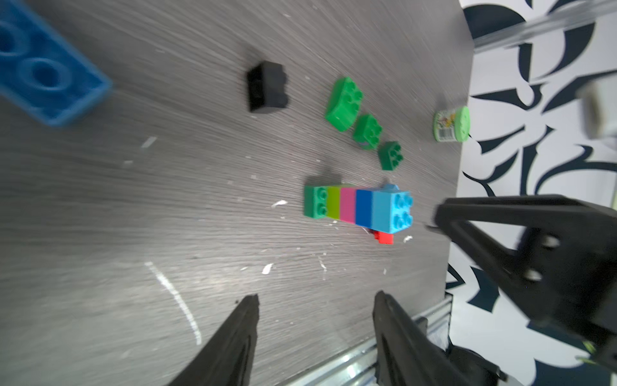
remaining TCP advance to the blue brick near [390, 219] ... 8.4 cm
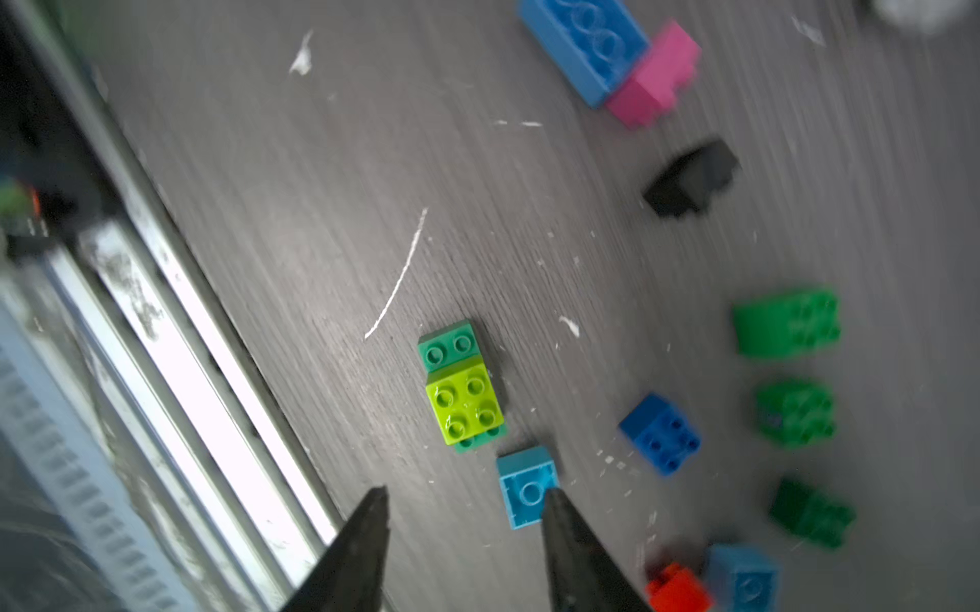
remaining TCP advance to the green brick near [784, 326] ... 11.3 cm
